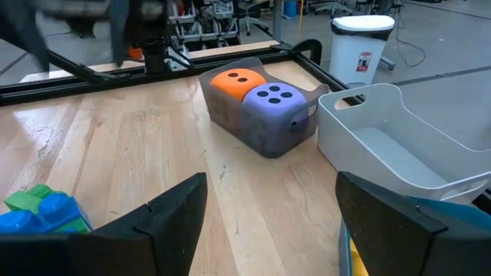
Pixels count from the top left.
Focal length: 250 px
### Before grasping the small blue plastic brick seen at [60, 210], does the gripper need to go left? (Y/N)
Y

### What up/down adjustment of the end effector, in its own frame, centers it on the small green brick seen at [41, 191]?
0.115m down

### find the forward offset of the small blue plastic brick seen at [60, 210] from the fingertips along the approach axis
0.119m

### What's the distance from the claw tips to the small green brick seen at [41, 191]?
0.340m

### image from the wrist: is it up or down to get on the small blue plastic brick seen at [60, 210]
down

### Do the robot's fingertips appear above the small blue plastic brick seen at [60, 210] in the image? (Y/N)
Y

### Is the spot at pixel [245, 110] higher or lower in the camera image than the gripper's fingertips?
higher

